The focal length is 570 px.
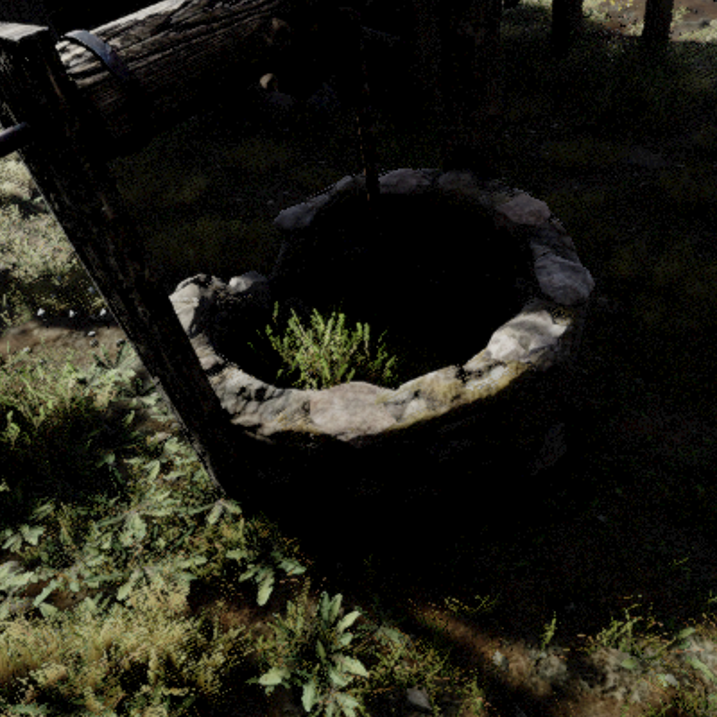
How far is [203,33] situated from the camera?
1596 mm

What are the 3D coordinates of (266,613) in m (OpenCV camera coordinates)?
(-0.34, 0.96, 2.06)

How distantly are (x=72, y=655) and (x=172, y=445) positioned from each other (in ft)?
3.62

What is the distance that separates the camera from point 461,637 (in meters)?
1.96

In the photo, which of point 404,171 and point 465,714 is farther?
point 404,171

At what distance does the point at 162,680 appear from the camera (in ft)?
5.84

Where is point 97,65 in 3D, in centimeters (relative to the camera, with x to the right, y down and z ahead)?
(-60, -67, 143)

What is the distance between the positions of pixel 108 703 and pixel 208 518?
78 centimetres

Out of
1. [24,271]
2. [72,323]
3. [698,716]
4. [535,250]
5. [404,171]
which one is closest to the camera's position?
[698,716]

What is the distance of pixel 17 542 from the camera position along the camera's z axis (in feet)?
7.52

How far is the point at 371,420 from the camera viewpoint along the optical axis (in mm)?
1996

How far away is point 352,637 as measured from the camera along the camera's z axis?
1.82 metres

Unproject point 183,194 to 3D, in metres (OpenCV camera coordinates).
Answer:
(-1.75, -1.61, 6.04)

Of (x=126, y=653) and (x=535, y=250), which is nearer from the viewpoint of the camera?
(x=126, y=653)

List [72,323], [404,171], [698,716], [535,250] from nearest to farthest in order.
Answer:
[698,716], [535,250], [404,171], [72,323]

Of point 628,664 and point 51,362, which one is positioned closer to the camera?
point 628,664

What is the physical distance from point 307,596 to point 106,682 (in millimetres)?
723

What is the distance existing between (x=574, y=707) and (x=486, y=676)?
310mm

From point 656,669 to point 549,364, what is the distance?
3.67 ft

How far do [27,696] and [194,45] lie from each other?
197 cm

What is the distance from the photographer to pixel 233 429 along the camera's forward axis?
2213 mm

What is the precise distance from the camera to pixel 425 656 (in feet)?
6.22

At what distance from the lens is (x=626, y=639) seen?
73.7 inches
